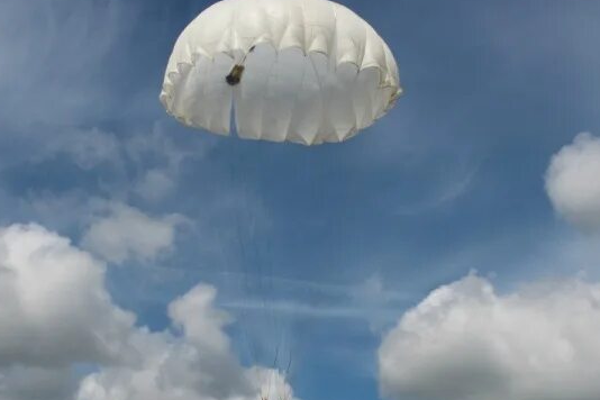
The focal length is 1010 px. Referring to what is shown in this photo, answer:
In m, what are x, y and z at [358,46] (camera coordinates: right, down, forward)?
(2.65, -6.88, 45.70)

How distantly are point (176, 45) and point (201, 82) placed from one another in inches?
82.0

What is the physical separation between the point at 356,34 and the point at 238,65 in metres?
5.73

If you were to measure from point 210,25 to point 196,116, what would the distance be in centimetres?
521

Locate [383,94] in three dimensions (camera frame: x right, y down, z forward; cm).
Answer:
(405, -508, 4921)

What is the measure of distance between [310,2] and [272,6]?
6.45 ft

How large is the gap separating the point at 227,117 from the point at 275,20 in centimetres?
668

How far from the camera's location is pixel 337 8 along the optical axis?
47115 mm

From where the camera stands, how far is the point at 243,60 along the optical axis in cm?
4597

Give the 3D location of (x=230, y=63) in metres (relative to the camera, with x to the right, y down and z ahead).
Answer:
(-3.30, -6.52, 48.49)

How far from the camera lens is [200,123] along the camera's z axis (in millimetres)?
49701

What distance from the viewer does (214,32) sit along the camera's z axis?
45572 mm

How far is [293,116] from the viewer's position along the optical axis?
162 ft

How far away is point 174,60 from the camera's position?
47.5 m

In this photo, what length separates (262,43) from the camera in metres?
44.7

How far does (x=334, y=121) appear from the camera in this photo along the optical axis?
49725mm

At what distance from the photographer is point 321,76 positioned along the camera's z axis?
160ft

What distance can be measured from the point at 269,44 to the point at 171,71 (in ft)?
16.5
